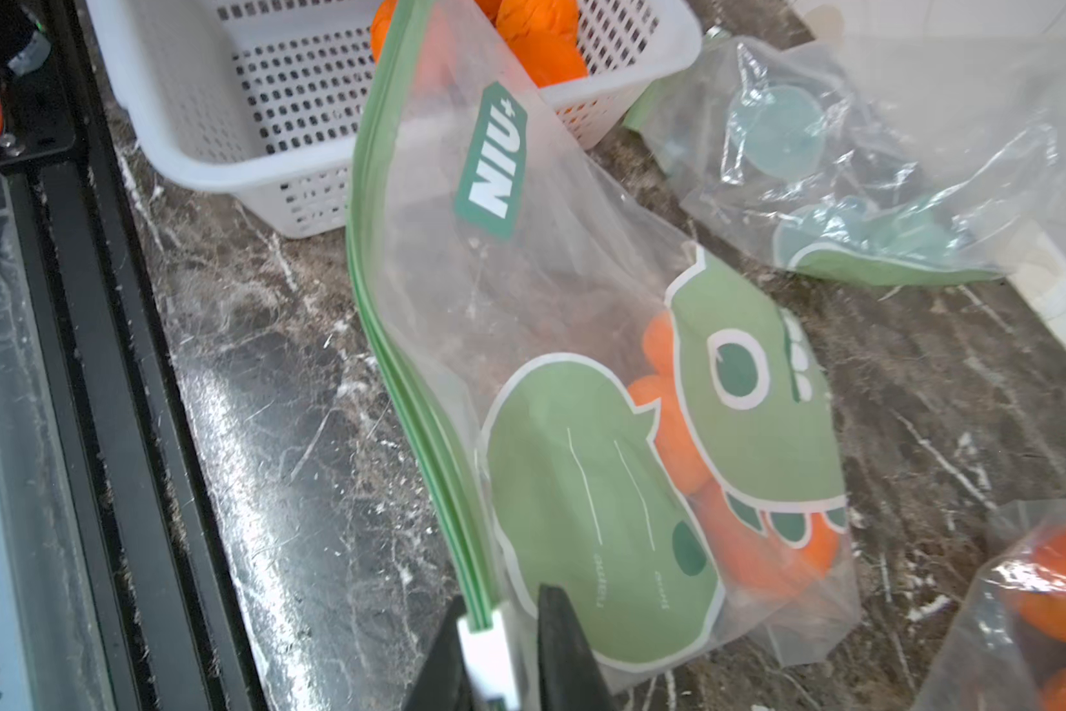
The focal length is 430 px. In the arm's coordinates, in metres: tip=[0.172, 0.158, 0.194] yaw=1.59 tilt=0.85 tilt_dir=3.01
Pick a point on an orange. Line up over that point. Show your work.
Orange: at (546, 6)
Spot straight below the gripper: (511, 613)
Gap right in the image ≈ 0.043 m
Gap up in the image ≈ 0.376 m
Image right, in the arm's axes = (cos(yaw), sin(yaw)) = (cos(1.59), sin(1.59)) = (-0.019, 1.000)
Image up, in the arm's axes = (-sin(yaw), cos(yaw)) = (-1.000, -0.019)
Move = gap right × image right + gap up × image up = 0.043 × (-0.019, 1.000) + 0.376 × (-1.000, -0.019) = (-0.377, 0.036) m
Target = tip + move = (0.172, 0.158) + (-0.377, 0.036) = (-0.205, 0.194) m
Distance to move = √((-0.377)² + 0.036²) = 0.379 m
Lined up before moving (within 0.02 m)? 0.379 ≥ 0.02, so no
